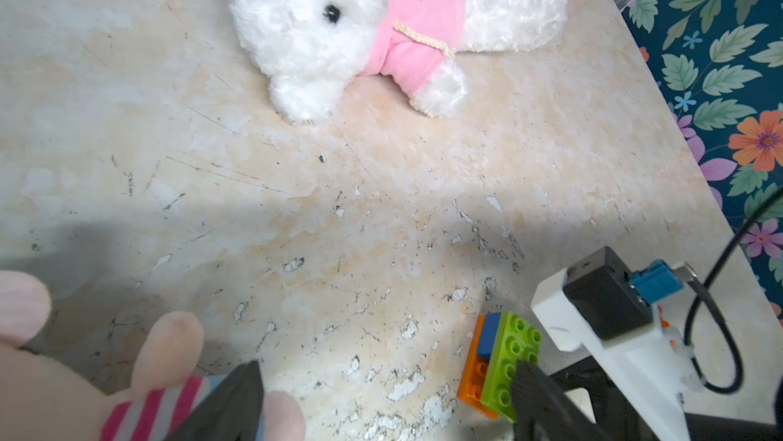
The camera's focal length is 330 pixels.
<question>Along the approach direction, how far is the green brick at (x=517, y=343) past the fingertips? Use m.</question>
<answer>0.096 m more.</answer>
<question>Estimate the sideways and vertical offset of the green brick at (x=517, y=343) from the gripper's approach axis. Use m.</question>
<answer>To line the gripper up with the green brick at (x=517, y=343) in its own frame, it should move 0.087 m right and 0.100 m down.</answer>
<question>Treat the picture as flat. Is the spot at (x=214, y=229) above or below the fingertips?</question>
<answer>The spot at (x=214, y=229) appears above the fingertips in the picture.</answer>
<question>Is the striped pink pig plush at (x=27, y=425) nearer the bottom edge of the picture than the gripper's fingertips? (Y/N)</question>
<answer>Y.</answer>
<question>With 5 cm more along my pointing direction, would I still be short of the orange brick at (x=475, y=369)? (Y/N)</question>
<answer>Y.</answer>
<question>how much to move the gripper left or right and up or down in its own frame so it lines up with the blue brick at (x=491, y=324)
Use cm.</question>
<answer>In the tool frame, pointing the fingers straight at the blue brick at (x=491, y=324) calls for a shift of 7.5 cm right and 10.7 cm down.</answer>
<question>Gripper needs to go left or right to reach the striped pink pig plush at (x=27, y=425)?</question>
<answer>I'm going with left.</answer>
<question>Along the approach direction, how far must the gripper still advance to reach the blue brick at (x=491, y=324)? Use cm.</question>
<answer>Estimated 11.7 cm.</answer>
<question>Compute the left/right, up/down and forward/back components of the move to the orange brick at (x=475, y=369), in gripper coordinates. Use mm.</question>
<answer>Shift 61 mm right, 130 mm down and 99 mm forward.</answer>
